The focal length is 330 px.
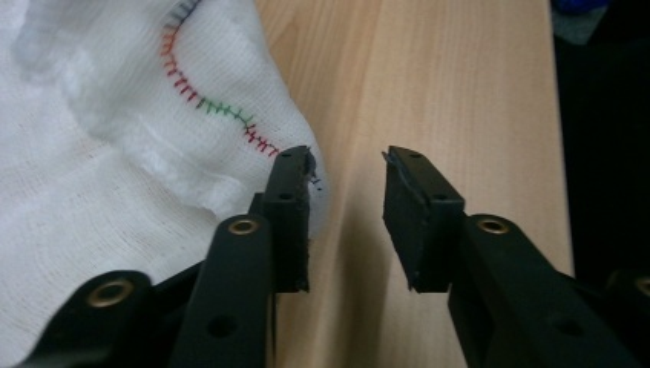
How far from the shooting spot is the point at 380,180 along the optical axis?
0.127m

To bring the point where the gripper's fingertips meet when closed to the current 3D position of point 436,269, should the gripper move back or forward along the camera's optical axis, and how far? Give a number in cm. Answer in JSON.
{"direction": "back", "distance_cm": 3.2}

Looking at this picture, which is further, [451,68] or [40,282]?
[451,68]

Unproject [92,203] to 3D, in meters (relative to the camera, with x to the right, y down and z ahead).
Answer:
(-0.086, 0.007, 0.122)

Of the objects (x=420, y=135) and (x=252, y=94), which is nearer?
(x=252, y=94)

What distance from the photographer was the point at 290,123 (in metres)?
0.113

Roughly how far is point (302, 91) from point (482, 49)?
0.282ft

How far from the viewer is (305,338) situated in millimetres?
106

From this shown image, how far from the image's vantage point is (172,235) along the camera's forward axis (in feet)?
0.387

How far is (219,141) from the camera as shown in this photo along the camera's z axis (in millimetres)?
109

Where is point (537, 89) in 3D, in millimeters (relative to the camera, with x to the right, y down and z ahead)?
(93, -42, 145)

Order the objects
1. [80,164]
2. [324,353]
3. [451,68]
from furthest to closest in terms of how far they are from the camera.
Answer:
1. [451,68]
2. [80,164]
3. [324,353]

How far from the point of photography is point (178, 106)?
0.387 ft

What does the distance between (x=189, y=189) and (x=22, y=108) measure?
0.292 feet

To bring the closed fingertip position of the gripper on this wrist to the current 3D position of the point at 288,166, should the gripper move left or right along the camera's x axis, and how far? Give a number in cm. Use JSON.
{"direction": "left", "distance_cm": 2.0}

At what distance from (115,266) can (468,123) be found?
0.144 m

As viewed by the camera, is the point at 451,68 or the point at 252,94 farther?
the point at 451,68

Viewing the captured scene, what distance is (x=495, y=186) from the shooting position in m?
0.127

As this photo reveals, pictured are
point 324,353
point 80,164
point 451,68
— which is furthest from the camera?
point 451,68

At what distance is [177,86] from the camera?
11.7cm

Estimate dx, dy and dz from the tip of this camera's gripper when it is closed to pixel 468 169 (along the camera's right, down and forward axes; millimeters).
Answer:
(46, -8, 18)

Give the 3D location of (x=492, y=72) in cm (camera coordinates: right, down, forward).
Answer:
(7.5, -5.0, 14.8)

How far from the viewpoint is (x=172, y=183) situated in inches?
4.43

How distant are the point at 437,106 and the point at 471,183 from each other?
0.119 ft

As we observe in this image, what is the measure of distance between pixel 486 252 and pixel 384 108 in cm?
8.8

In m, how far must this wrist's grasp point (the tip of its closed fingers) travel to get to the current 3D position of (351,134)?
0.032

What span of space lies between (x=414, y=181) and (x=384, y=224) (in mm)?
39
